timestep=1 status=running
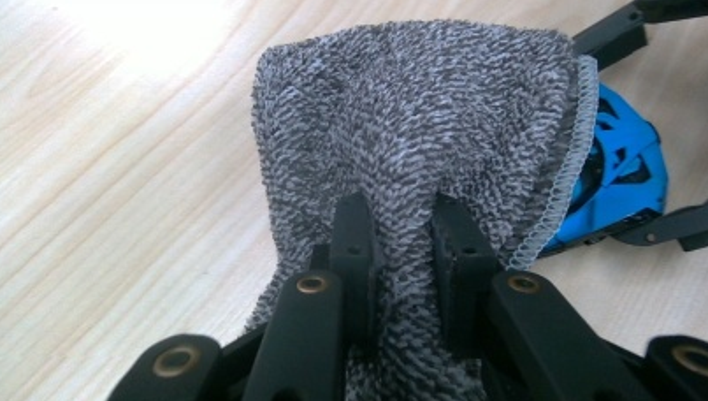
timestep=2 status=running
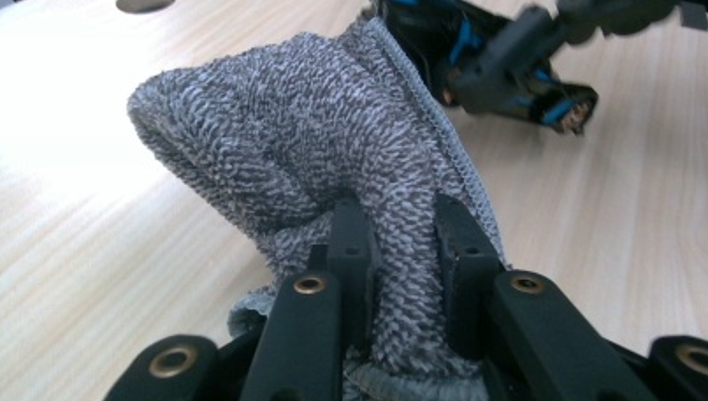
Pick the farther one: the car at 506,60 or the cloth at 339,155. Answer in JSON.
{"answer": "car"}
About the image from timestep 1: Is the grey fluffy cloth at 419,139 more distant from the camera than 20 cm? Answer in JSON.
{"answer": false}
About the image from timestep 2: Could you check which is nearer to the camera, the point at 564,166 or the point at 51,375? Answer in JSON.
{"answer": "point at 51,375"}
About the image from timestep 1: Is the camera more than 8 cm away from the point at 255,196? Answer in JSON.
{"answer": true}
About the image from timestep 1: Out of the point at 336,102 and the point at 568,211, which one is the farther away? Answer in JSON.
{"answer": "point at 568,211"}
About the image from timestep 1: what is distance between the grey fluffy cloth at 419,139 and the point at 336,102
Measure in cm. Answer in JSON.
{"answer_cm": 2.7}
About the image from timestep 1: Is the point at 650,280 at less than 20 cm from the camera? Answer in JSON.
{"answer": true}
